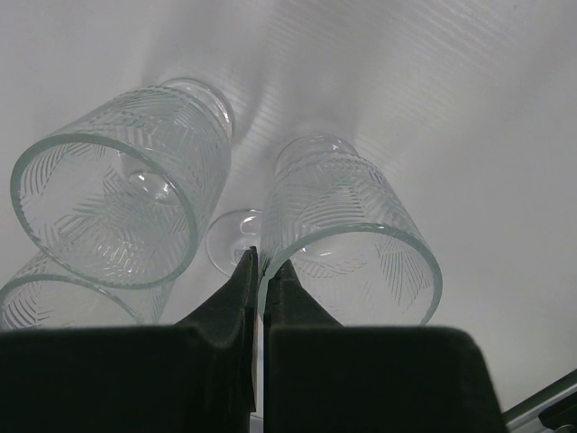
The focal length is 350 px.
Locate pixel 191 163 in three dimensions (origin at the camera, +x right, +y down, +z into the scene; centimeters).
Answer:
(-3.9, -2.2, 13.7)

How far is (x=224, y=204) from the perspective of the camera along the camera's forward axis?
0.255 meters

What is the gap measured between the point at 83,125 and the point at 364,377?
4.92 inches

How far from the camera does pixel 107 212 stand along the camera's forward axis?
167 millimetres

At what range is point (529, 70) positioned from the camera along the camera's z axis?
0.201 meters

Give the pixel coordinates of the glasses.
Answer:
(347,229)

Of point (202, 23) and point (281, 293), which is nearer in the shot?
point (281, 293)

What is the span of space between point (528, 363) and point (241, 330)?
383 mm

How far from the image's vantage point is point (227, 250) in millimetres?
273

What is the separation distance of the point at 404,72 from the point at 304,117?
64mm

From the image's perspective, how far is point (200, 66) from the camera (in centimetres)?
20.5

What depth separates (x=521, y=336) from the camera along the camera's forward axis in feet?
1.062

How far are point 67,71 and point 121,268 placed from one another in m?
0.138

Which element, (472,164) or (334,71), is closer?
(334,71)

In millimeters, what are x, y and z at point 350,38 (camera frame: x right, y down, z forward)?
(33, -101, 195)

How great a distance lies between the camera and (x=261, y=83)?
20.9 cm

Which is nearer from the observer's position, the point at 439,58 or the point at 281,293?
the point at 281,293

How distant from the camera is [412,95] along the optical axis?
210 millimetres
